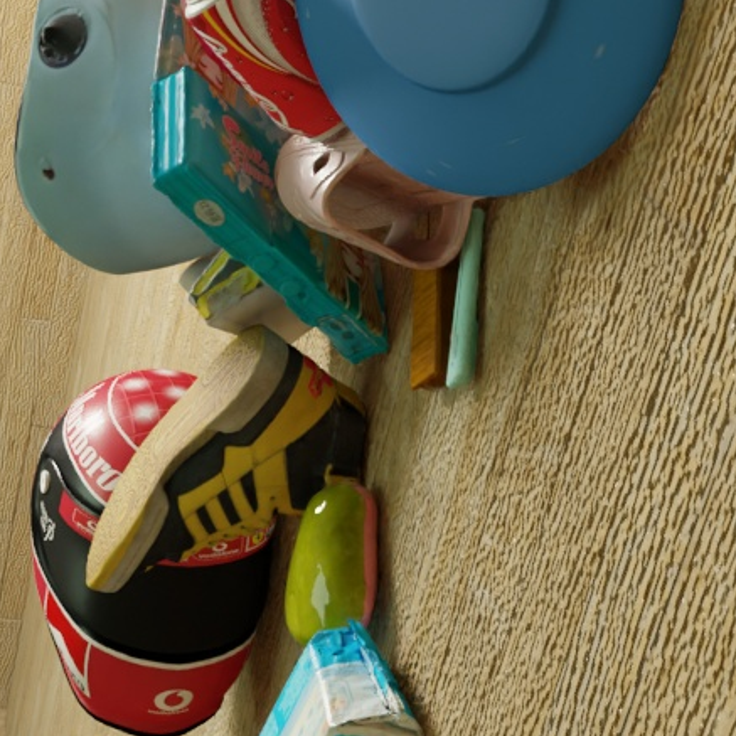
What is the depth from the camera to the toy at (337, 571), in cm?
98.5
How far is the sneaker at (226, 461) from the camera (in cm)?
108.3
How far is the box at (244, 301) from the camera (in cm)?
109.9
